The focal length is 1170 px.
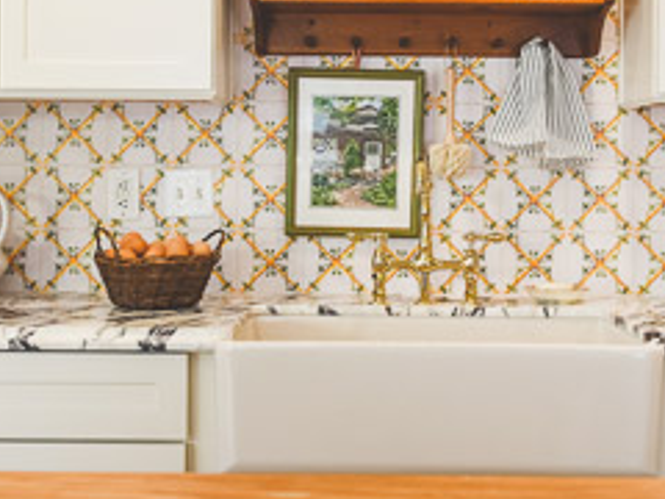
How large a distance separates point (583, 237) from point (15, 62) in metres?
1.45

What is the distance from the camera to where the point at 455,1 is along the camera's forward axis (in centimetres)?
265

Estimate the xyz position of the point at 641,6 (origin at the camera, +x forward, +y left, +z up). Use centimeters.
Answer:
(269, -72, 57)

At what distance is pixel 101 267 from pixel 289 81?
69 cm

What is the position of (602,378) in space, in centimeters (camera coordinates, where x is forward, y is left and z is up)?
(212, -48, -23)

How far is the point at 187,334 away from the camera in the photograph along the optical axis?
7.80 feet

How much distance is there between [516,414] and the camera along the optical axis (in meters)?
2.16

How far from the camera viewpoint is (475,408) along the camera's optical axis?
7.10 feet

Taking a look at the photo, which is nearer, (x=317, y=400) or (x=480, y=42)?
(x=317, y=400)

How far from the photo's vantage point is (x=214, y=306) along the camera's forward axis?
108 inches

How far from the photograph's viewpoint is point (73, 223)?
9.80 ft

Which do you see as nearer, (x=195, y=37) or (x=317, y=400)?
(x=317, y=400)

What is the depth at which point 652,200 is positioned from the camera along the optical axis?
2952 millimetres

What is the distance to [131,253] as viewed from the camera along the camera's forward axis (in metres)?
2.61

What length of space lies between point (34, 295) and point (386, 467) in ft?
3.85

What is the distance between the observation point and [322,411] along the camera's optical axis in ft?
7.06

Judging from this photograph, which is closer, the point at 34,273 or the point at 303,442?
the point at 303,442

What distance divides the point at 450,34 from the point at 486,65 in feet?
0.44

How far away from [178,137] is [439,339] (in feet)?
2.75

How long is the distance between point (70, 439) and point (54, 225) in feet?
2.47

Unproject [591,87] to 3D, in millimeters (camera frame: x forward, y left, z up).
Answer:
(2931, -656, 411)
